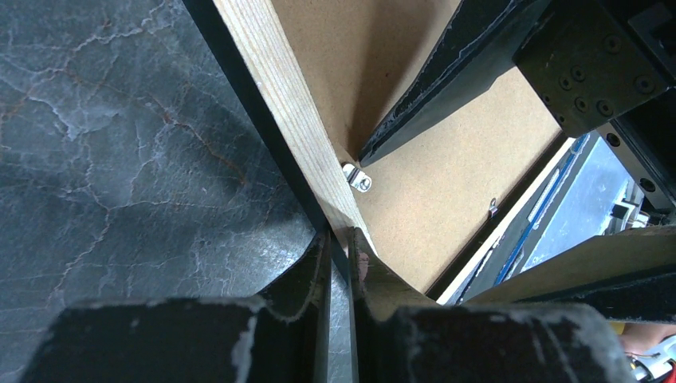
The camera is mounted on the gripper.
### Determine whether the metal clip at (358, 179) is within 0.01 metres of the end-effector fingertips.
Nope

